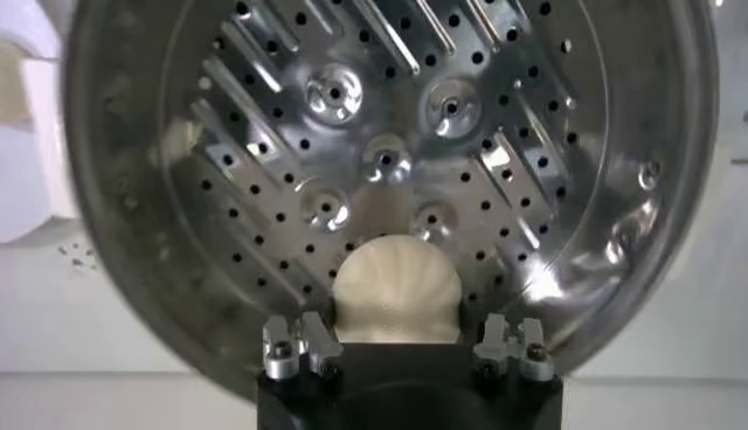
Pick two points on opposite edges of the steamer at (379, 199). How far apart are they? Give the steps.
True size ≈ 29.8 cm
Edge pixels: (78, 199), (697, 199)
Apparent size = 697 - 78 = 619 px
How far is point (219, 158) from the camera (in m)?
0.24
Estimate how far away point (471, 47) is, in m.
0.22
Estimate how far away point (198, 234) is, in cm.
24.8
